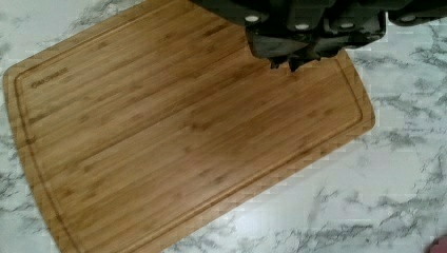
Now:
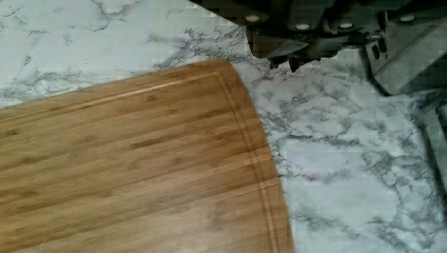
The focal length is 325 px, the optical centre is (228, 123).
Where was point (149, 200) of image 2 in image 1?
[231, 73]
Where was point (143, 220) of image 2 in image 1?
[232, 88]
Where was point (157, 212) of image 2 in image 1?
[241, 80]
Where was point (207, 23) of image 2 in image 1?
out of view
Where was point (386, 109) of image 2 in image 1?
out of view
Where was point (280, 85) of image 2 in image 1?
out of view
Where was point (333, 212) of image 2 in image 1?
[382, 54]
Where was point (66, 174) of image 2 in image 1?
[158, 67]
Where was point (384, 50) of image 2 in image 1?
out of view
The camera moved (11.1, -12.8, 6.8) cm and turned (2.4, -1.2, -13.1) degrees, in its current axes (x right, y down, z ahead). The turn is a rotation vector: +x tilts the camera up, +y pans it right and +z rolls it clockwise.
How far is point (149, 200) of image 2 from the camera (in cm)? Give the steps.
Same point in image 1: (231, 73)
Lens distortion: small
Corrected for the turn = (231, 73) rotated by (-2.4, 1.2, 13.1) degrees = (247, 89)
Disparity in y = 89 - 200 = -111 px
Pixels from centre = 89 - 123 = -34 px
Depth = (focal length · move down - pixels from centre · move ahead) / disparity = (325 · (-12.8) - (-34) · 6.8) / (-111) = (-4160 - (-231.2)) / (-111) = -3928.8 / (-111) = 35.4 cm
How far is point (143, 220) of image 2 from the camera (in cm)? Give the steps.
Same point in image 1: (232, 88)
Lens distortion: small
Corrected for the turn = (232, 88) rotated by (-2.4, 1.2, 13.1) degrees = (245, 104)
Disparity in y = 104 - 220 = -116 px
Pixels from centre = 104 - 123 = -19 px
Depth = (focal length · move down - pixels from centre · move ahead) / disparity = (325 · (-12.8) - (-19) · 6.8) / (-116) = (-4160 - (-129.2)) / (-116) = -4030.8 / (-116) = 34.7 cm
